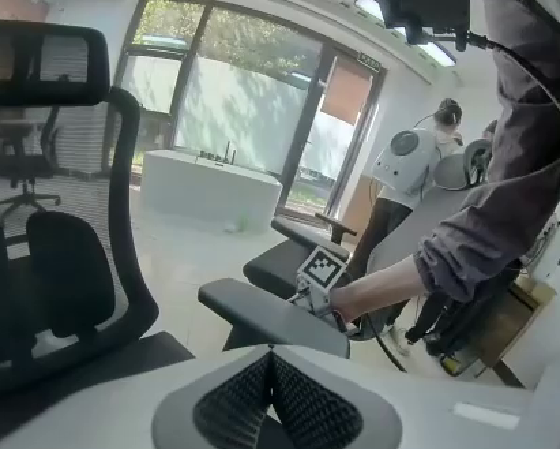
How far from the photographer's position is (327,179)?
3034 mm

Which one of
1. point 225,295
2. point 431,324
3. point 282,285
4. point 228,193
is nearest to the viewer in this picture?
point 225,295

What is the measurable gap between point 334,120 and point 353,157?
0.591m

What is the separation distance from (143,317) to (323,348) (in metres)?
0.395

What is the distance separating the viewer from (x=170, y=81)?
2268 millimetres

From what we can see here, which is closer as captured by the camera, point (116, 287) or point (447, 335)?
point (116, 287)

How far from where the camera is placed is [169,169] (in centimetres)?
190.0

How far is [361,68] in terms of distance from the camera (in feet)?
8.459

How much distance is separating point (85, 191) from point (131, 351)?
34.0cm

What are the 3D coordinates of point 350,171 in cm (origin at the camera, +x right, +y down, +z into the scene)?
(103.7, -78.9, 294.2)

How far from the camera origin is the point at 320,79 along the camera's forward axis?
8.494ft

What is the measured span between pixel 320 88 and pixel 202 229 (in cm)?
246.6

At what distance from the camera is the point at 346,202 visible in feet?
9.562

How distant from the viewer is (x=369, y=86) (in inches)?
105.41

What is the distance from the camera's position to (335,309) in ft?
1.110

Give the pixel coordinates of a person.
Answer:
(447, 115)

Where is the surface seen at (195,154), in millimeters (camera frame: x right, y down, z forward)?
(-1125, -955, 2612)

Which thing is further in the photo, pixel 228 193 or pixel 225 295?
pixel 228 193
